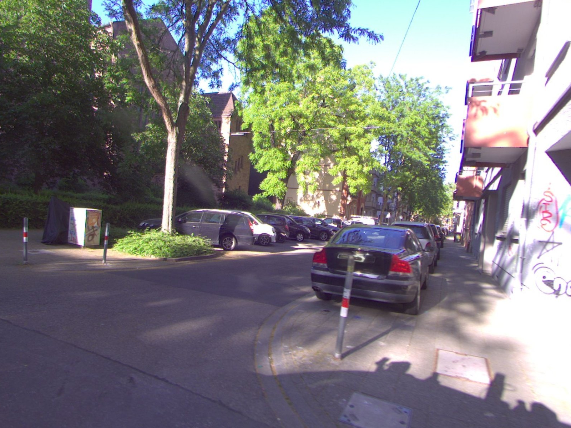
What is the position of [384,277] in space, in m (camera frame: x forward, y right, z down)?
(5.40, 1.50, 0.94)

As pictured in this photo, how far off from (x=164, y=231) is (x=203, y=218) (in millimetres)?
2513

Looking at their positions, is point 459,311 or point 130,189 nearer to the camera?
point 459,311

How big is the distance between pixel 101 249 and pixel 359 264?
8.11 metres

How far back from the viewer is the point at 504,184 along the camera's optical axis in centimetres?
1057

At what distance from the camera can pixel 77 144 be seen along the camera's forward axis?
579 inches

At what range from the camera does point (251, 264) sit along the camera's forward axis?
35.2 ft

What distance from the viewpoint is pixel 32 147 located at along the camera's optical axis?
49.9 ft

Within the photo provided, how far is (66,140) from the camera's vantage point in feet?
46.6

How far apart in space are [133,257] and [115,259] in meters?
0.56

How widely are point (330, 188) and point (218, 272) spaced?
142ft

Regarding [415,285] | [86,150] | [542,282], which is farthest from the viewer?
[86,150]

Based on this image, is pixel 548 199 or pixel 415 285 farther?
pixel 548 199

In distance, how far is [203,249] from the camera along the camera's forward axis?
11637mm

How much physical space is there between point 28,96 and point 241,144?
29702mm

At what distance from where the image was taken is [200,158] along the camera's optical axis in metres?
26.8

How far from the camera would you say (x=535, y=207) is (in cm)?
639

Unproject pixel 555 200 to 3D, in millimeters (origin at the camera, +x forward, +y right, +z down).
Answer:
(5826, 4366, -204)

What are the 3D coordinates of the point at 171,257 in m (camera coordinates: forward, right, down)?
(10.08, -3.30, 1.22)

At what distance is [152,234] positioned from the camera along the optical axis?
11.4m

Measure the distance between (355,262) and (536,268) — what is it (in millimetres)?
3155

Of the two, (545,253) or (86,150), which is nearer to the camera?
(545,253)

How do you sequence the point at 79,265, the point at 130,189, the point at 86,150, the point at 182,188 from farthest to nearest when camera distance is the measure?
1. the point at 182,188
2. the point at 130,189
3. the point at 86,150
4. the point at 79,265
